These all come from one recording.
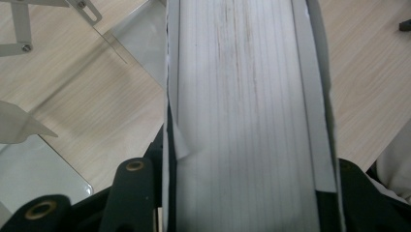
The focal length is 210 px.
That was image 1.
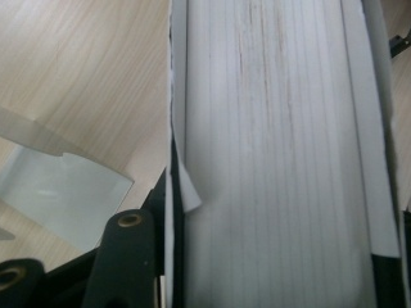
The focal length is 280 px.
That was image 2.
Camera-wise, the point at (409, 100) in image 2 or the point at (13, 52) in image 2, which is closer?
the point at (409, 100) in image 2

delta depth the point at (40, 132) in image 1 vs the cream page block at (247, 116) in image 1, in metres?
0.159 metres

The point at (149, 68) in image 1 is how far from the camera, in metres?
0.293 metres

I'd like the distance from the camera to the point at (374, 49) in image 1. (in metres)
0.300 metres

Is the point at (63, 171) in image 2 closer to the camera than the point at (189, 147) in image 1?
no

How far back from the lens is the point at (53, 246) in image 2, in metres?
0.287 metres

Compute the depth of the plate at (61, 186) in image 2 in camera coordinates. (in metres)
0.298 metres

